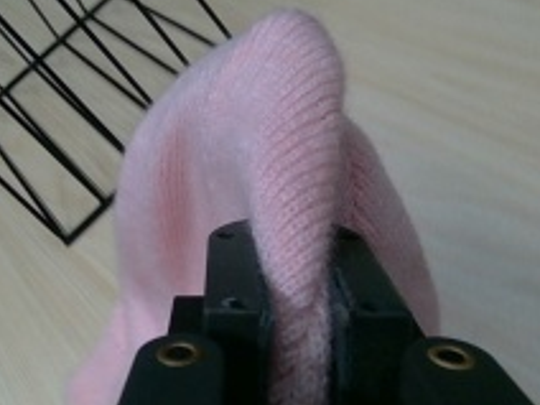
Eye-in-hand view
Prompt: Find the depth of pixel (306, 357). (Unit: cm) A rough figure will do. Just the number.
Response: 8

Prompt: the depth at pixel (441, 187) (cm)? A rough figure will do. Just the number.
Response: 26

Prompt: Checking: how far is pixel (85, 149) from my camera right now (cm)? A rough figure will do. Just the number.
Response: 37

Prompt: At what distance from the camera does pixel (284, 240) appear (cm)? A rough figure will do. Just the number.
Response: 8

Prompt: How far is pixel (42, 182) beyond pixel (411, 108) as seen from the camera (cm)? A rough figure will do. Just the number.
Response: 7

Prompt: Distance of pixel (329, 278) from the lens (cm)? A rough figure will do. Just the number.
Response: 9

